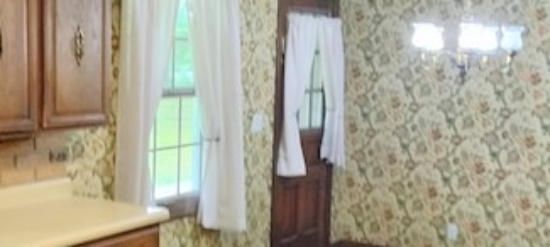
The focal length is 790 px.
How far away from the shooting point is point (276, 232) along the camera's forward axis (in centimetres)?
554

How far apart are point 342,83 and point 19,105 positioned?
10.6 feet

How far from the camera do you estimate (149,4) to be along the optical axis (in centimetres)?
408

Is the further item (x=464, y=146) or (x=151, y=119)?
(x=464, y=146)

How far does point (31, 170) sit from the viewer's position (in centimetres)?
364

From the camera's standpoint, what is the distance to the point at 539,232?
5687mm

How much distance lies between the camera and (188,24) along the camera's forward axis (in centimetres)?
442

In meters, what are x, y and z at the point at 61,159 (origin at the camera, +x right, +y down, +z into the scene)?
(-1.05, 0.18, 3.80)

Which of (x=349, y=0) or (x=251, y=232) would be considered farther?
(x=349, y=0)

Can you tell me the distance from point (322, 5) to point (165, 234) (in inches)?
88.4

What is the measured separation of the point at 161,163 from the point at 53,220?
1.28 m

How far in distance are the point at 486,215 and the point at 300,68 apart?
1.75m

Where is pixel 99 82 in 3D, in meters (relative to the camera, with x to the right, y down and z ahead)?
(-0.81, -0.19, 3.60)

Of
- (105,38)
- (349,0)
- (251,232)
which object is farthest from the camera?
(349,0)

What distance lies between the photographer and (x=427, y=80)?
5985mm

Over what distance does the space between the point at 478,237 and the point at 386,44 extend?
1.58 m

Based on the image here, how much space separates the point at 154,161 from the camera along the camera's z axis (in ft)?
14.6

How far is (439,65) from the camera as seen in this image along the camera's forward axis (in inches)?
234

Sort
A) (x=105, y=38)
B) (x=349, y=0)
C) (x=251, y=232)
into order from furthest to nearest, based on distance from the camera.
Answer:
(x=349, y=0), (x=251, y=232), (x=105, y=38)

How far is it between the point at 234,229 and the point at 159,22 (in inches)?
54.4

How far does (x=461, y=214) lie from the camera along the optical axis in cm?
595

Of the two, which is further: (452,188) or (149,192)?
(452,188)

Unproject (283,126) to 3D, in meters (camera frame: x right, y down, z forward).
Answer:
(0.05, 0.02, 5.42)
